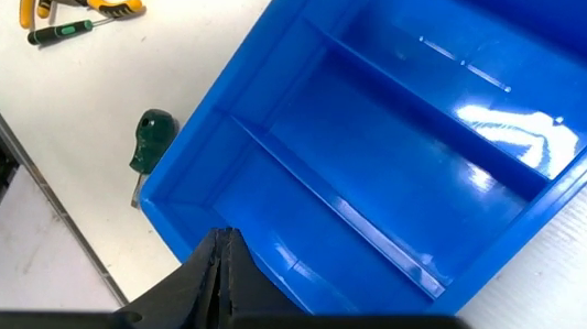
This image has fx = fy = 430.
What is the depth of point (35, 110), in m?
0.532
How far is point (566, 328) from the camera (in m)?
0.246
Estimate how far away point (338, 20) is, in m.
0.318
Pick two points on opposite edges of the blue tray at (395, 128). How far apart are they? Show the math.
Actual span ~ 19.4 cm
Edge pixels: (261, 17), (549, 218)
Span in pixels = sqrt((549 - 261)**2 + (218 - 17)**2) = 351 px
